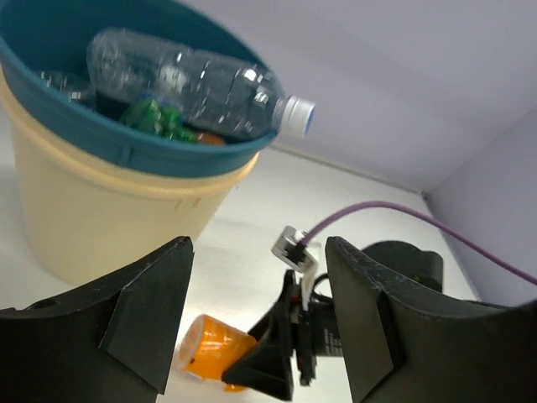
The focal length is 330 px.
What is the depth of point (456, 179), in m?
0.98
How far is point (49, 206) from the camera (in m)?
0.27
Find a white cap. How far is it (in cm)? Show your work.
Location: (297, 117)
Edge pixels: (292, 136), (301, 99)
Size in the image = √((301 - 292)² + (136 - 99)²) = 38 px
Physical size ≈ 3.0 cm
Depth = focal length × physical size / size in the image = 330 × 3.0 / 38 = 26.1 cm
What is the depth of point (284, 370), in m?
0.32
